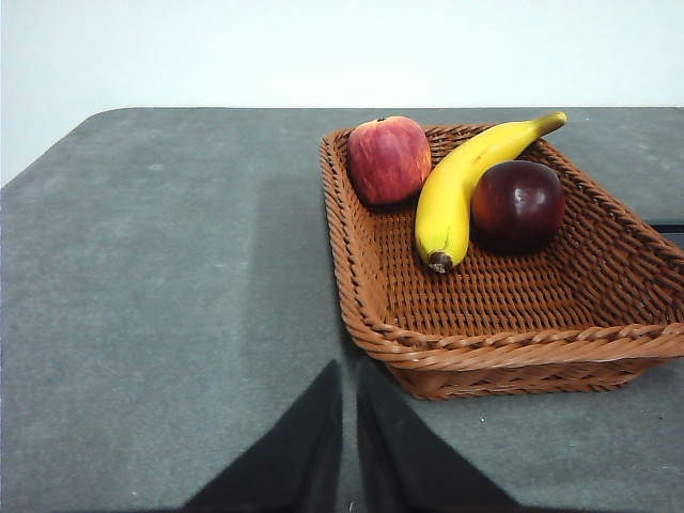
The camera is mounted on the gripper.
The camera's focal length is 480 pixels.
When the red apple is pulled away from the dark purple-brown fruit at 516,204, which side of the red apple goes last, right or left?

right

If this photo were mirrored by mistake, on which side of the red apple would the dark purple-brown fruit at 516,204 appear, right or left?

left

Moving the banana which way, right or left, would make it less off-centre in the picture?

left

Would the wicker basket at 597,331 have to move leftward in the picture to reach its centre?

yes

